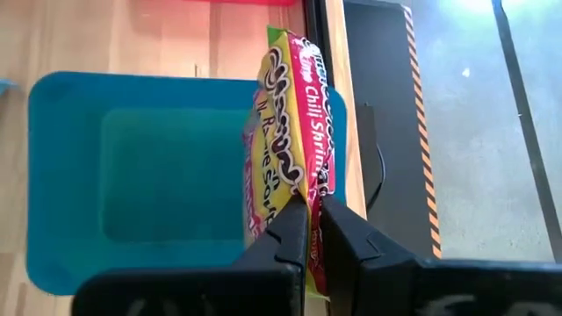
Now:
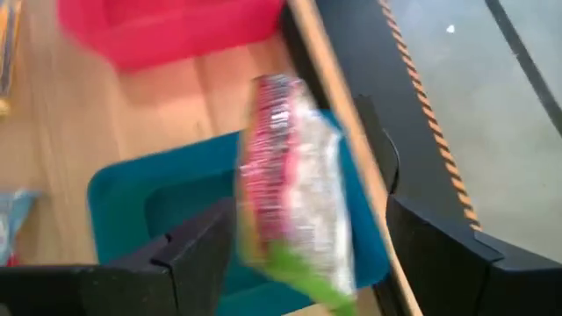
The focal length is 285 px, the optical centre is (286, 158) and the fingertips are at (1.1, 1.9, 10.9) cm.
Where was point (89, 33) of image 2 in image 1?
out of view
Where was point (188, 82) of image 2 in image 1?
[197, 25]
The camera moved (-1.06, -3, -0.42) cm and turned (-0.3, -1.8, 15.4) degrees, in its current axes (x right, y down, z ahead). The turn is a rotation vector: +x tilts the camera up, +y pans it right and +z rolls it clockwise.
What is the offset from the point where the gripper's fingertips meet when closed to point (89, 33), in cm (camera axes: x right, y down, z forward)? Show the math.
Match in image 1: out of view, so can't triangulate
Depth by eye ≈ 22.4 cm
Right of the camera ≈ -15.8 cm
Down from the camera ≈ -9.9 cm
From the fingertips = (right, down, depth) - fingertips = (-15.8, -9.9, 22.4) - (1.1, 1.9, 10.9) = (-16.9, -11.8, 11.5) cm
If I closed now, would that point be between the fingertips? no
